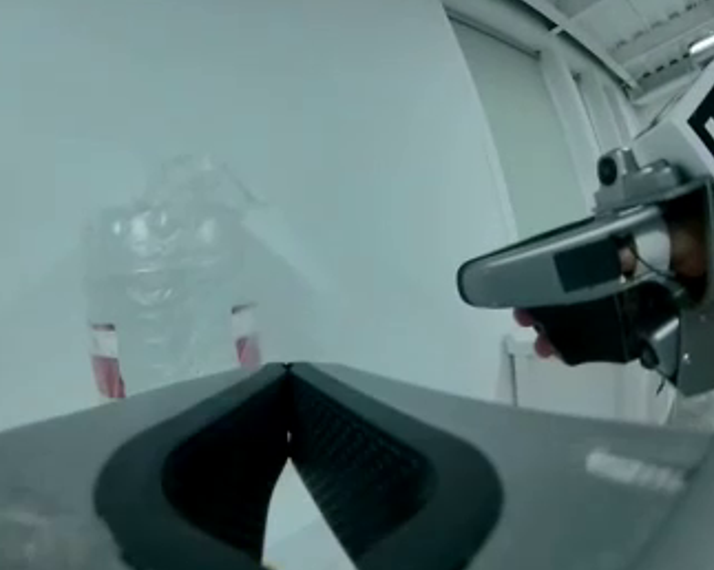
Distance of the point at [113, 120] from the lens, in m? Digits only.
0.586

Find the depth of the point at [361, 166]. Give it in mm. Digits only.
985

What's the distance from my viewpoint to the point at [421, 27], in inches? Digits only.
48.0

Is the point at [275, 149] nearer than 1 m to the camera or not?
yes

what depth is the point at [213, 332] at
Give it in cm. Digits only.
41.0

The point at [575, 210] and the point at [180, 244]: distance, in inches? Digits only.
96.3

